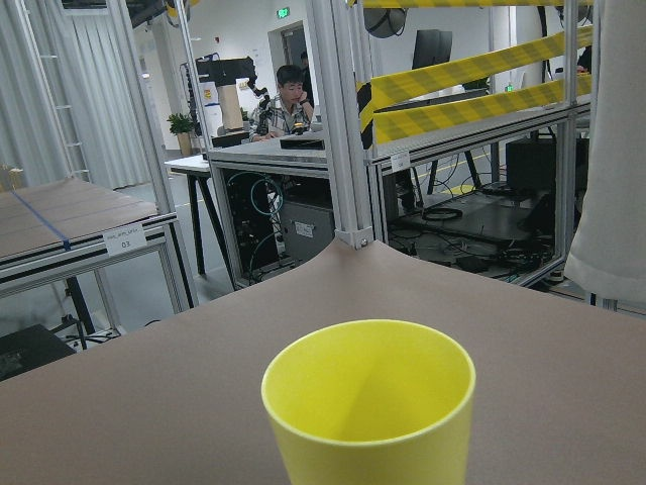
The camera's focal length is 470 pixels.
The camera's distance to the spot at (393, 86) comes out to 1.401 m.
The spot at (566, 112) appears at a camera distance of 1.913 m.
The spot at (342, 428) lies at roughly 0.211 m from the camera.
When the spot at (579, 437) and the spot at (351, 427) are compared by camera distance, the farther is the spot at (579, 437).
